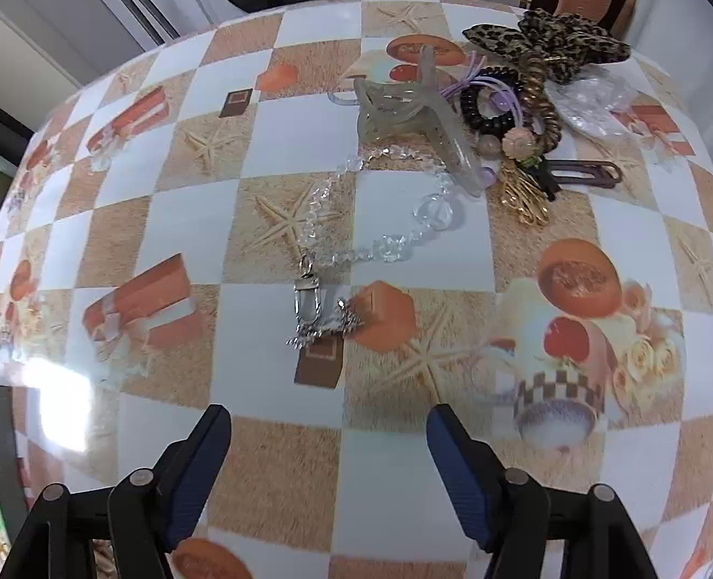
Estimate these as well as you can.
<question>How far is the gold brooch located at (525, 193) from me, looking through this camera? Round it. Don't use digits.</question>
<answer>Fifteen centimetres</answer>
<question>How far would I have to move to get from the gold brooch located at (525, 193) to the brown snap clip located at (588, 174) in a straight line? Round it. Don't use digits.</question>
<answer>Five centimetres</answer>
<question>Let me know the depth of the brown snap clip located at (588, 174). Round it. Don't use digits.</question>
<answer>Fifteen centimetres</answer>
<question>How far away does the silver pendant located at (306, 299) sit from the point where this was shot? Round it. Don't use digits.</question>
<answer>Fifteen centimetres</answer>
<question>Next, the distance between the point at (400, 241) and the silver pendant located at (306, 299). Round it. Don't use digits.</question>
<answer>Five centimetres</answer>
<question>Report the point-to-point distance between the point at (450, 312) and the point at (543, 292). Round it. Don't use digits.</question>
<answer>Five centimetres</answer>
